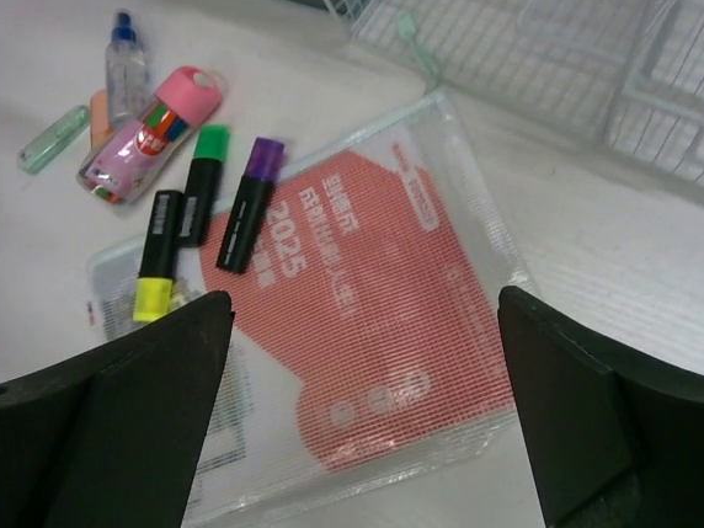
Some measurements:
I'm about to grab the purple marker. How wide is it, in inches? Leave out the unit.
0.9
What's your best estimate of how long the purple marker is, in inches? Leave out the unit.
4.1
Which is the more faraway one, the purple marker or the bottle at [126, 63]?
bottle
How far does the bottle at [126, 63] sit from the purple marker at [257, 184], in inches? Leave out the unit.
7.8
